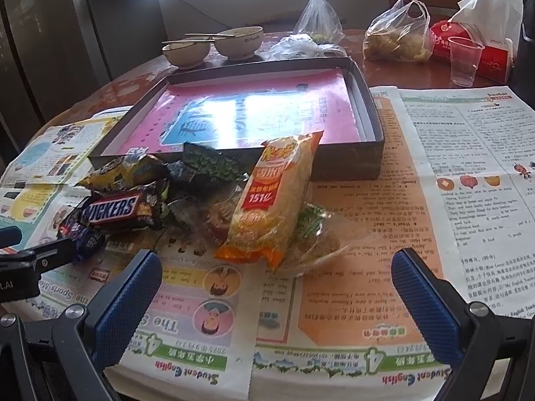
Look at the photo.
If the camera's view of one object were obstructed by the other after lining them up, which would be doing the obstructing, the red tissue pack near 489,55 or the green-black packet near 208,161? the green-black packet
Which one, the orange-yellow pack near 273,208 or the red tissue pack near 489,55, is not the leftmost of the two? the red tissue pack
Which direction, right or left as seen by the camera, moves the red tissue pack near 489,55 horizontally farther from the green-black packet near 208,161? right
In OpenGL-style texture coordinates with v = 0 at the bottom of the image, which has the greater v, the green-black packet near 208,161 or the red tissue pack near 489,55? the red tissue pack
